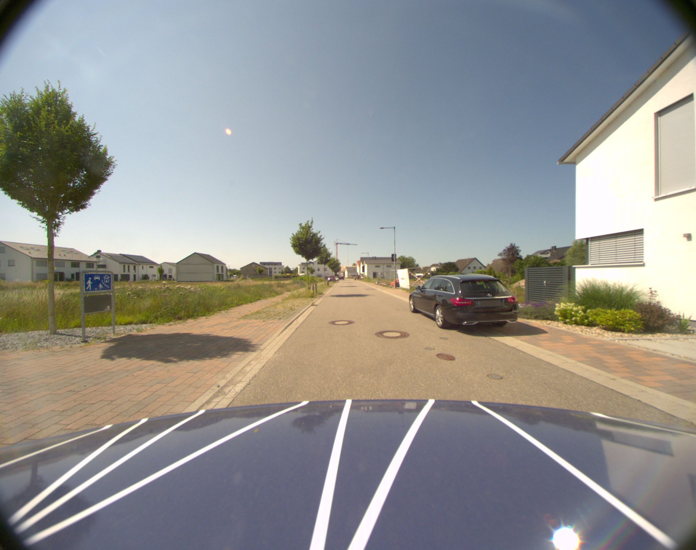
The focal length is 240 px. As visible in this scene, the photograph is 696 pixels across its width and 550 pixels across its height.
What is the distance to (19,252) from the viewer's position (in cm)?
5264

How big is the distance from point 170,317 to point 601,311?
41.8 feet

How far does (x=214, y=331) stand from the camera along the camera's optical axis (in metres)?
7.25

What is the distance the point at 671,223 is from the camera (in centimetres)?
613

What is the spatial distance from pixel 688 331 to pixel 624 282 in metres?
1.76

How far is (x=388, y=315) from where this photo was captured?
9.59m

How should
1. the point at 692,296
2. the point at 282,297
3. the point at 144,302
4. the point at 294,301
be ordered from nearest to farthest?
the point at 692,296, the point at 144,302, the point at 294,301, the point at 282,297

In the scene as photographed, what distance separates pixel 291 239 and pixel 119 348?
552 inches

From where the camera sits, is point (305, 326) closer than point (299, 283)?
Yes

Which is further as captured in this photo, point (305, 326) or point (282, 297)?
point (282, 297)

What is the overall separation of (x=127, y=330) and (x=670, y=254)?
48.5ft

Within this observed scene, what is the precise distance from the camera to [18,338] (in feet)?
21.2

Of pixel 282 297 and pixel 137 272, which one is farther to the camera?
pixel 137 272

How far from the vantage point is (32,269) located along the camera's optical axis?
52745 mm

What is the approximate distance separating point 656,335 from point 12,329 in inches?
641

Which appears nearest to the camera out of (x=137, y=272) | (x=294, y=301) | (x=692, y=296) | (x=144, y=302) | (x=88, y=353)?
(x=88, y=353)

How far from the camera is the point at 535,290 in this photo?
11023mm

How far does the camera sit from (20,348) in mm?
5408

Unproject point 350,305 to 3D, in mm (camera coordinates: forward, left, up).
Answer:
(13302, -47, -1505)

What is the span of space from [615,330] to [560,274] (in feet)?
13.8

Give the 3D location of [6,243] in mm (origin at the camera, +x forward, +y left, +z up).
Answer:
(52694, 73875, 7280)

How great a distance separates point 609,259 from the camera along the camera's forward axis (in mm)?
7735

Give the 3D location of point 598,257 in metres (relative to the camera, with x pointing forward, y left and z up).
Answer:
(8.06, -8.21, 0.66)
